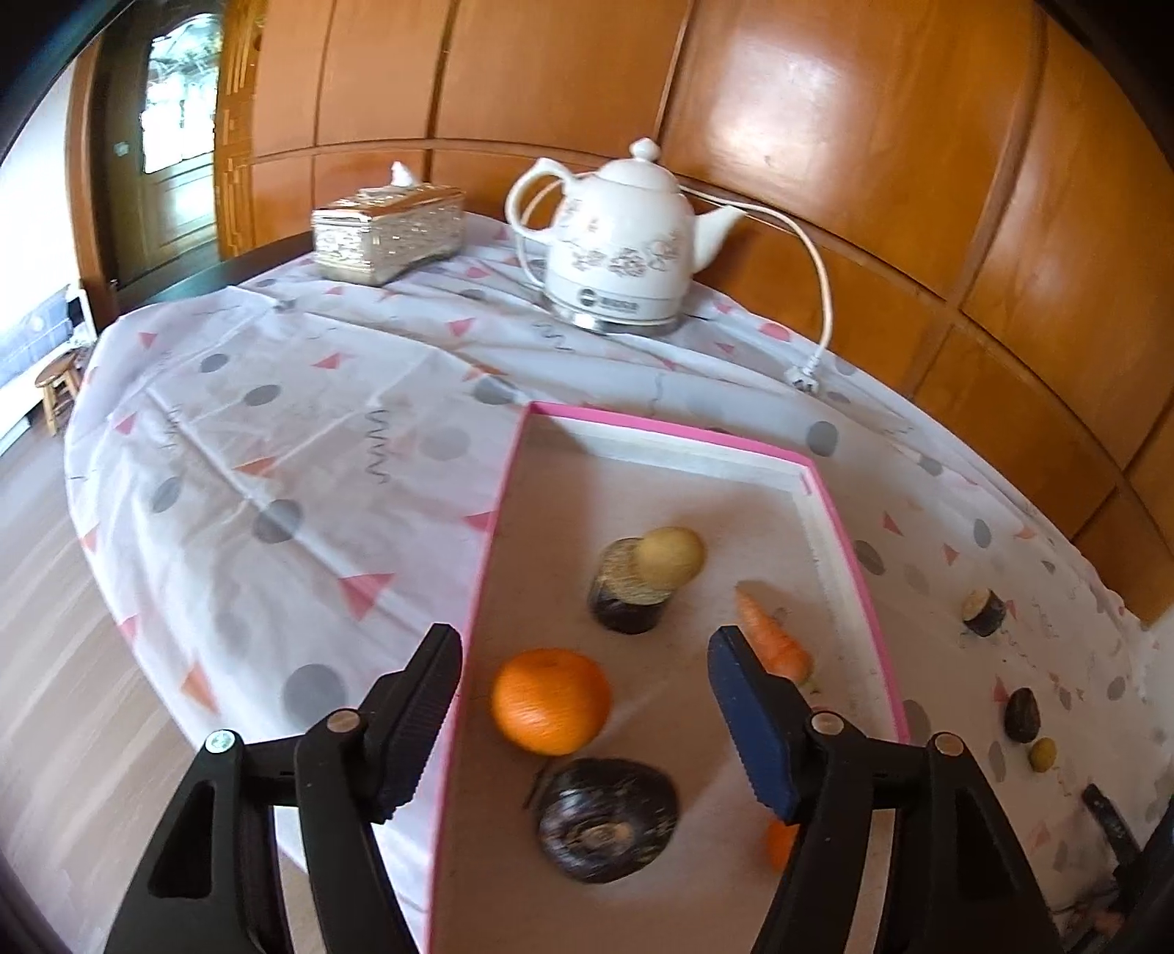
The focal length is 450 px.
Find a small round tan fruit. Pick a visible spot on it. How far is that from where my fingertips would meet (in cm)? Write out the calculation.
Where the fingertips would meet: at (583, 629), depth ≈ 13.1 cm
Small round tan fruit: at (670, 555), depth ≈ 16.7 cm
Forward = object depth - fingertip depth = 16.7 - 13.1 = 3.6 cm
Right of the fingertips ≈ 3.2 cm
Down from the fingertips ≈ -1.9 cm
Distance = √(forward² + right² + down²) = √(3.6² + 3.2² + (-1.9)²) = 5.2 cm
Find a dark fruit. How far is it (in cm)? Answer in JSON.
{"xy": [605, 813], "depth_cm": 11.2}
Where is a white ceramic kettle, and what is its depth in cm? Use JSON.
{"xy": [625, 240], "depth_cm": 34.2}
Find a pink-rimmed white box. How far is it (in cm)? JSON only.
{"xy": [588, 478], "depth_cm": 25.5}
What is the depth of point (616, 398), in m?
0.32
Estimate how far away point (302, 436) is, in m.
0.24
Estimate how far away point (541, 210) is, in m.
0.49
